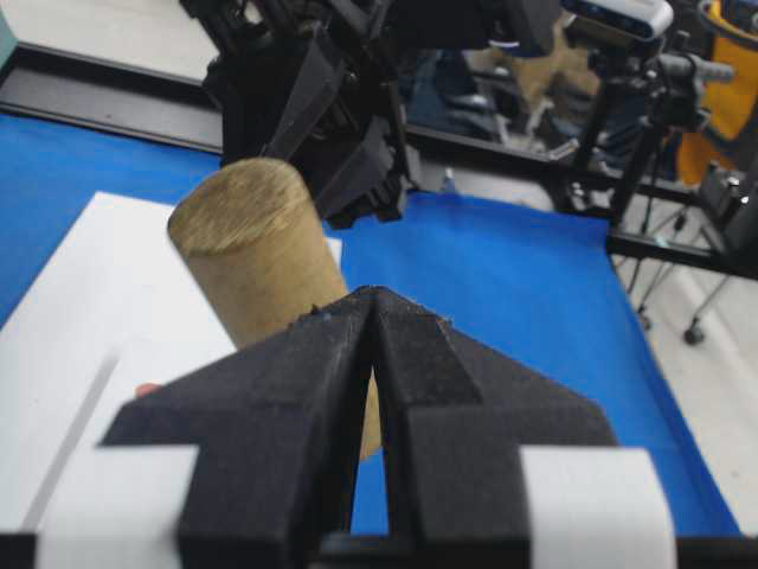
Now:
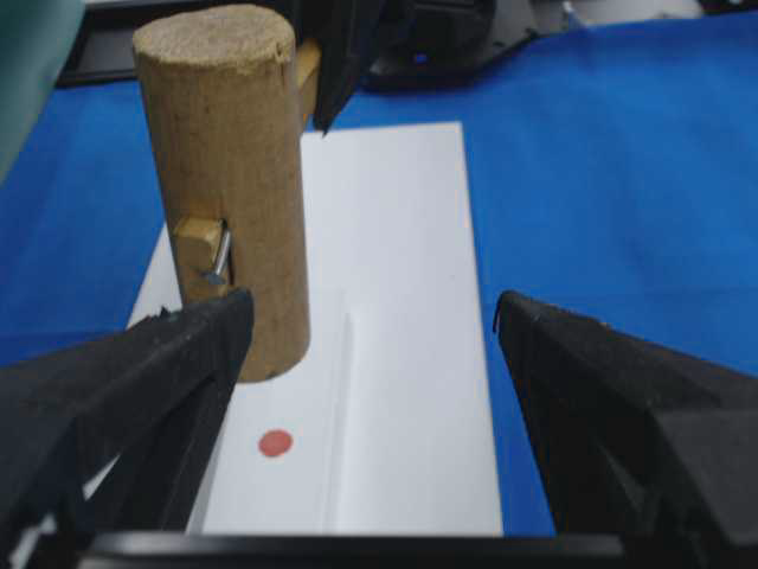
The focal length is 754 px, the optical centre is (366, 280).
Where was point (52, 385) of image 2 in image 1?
on the gripper
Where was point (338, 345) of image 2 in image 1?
hidden
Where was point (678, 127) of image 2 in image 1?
[514, 293]
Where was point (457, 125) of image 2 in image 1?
[340, 241]
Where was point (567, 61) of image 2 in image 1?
[439, 216]
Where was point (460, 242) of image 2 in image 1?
hidden
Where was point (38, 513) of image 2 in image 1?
on the gripper
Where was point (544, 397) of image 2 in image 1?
on the gripper
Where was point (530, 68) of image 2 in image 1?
[407, 213]
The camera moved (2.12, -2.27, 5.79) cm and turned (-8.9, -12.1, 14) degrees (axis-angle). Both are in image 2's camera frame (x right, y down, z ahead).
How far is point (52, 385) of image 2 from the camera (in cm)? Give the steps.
Same point in image 1: it moves with the camera, so can't triangulate
Depth ≈ 10.1 cm
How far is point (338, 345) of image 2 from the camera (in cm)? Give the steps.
Same point in image 1: hidden, so can't triangulate
Depth ≈ 41.1 cm
